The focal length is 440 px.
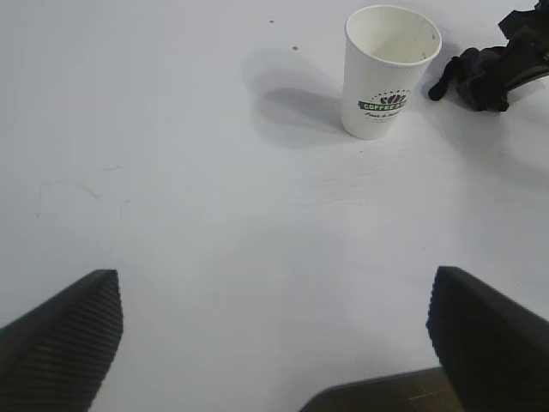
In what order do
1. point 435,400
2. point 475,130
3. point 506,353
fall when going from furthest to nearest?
1. point 475,130
2. point 435,400
3. point 506,353

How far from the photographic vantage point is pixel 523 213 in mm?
441

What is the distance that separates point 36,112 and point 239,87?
0.715 ft

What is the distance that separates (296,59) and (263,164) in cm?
16.9

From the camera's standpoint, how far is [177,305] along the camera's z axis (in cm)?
36.5

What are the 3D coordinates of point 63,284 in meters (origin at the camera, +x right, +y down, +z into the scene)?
(-0.179, 0.074, 0.369)

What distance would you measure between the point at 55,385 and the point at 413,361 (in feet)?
1.037

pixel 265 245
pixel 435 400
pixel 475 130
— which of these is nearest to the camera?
pixel 435 400

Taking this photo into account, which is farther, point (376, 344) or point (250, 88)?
point (250, 88)

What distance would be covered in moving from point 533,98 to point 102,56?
0.519 meters

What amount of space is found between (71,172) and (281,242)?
21.6 cm

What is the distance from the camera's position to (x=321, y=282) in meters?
0.384

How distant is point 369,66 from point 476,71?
0.175 metres

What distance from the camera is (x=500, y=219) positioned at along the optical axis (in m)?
0.435

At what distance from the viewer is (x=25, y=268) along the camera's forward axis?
1.231ft

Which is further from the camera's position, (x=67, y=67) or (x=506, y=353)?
(x=67, y=67)

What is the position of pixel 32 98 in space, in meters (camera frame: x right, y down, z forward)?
(-0.268, -0.104, 0.482)

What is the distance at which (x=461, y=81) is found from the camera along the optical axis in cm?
52.6

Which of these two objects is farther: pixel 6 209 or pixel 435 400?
pixel 6 209

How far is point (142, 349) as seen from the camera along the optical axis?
1.129 ft

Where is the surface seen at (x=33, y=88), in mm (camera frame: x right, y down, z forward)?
(-272, -116, 490)

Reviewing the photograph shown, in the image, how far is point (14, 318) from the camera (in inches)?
13.87

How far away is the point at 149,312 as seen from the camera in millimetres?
360
